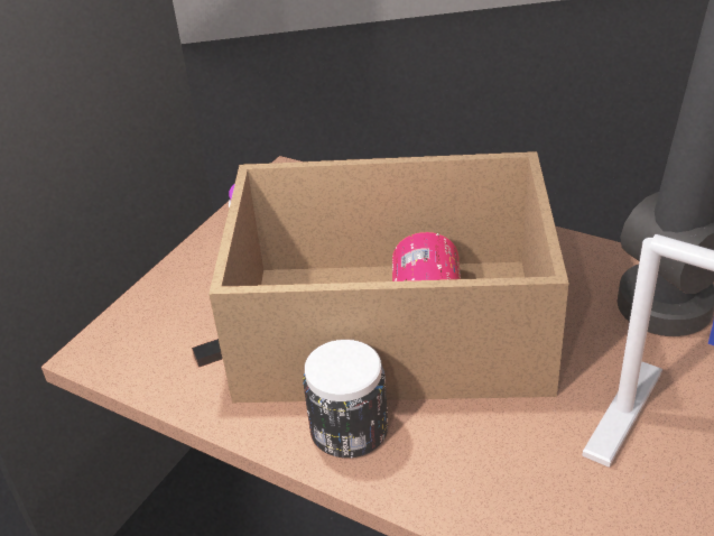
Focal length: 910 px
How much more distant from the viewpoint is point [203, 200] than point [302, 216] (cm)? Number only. 45.6
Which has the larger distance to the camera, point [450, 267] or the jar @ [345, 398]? point [450, 267]
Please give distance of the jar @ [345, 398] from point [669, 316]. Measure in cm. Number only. 42.4
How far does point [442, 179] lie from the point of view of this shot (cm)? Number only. 117.0
